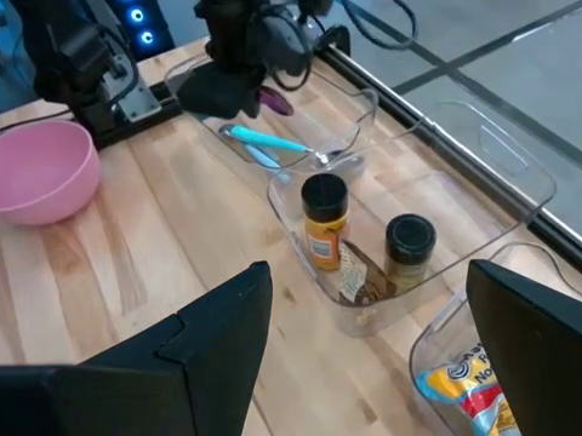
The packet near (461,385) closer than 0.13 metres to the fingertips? no
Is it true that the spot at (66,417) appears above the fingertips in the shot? no
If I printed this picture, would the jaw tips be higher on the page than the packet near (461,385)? yes
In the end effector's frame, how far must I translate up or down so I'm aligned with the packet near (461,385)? down: 0.191 metres
